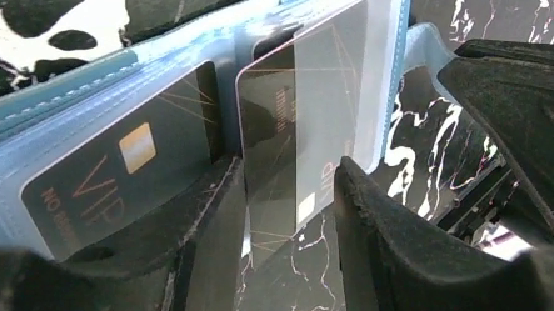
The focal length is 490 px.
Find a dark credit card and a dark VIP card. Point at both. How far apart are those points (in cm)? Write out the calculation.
Dark credit card: at (330, 48), depth ≈ 15.1 cm
Dark VIP card: at (146, 159), depth ≈ 12.0 cm
Difference across the image ≈ 5.6 cm
Depth difference = 15.1 − 12.0 = 3.1 cm
Total distance = √(difference across the image² + depth difference²) = √(5.6² + 3.1²) = 6.4 cm
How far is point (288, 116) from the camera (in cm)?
14.7
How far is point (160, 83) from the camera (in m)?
0.116
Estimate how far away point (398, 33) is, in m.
0.176
